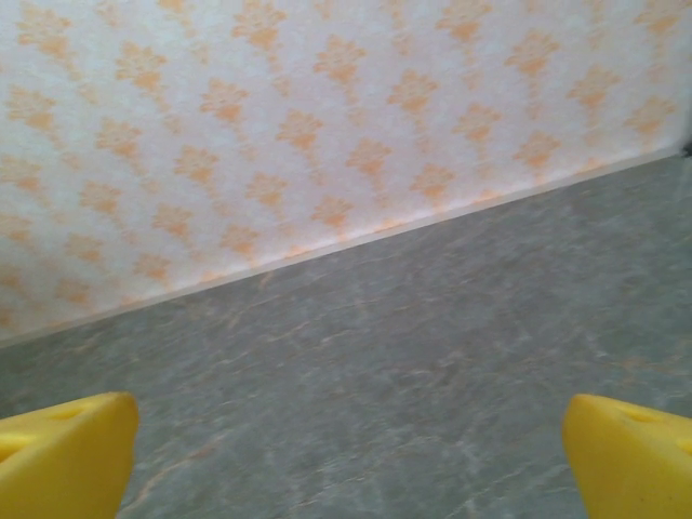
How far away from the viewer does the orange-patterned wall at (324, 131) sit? 0.525 metres
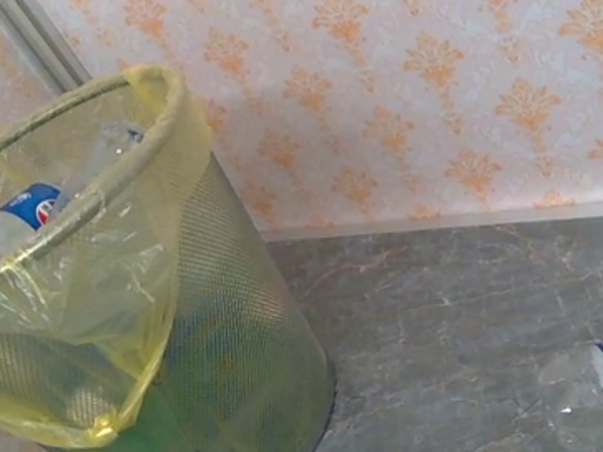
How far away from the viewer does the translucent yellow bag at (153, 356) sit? 0.390 metres
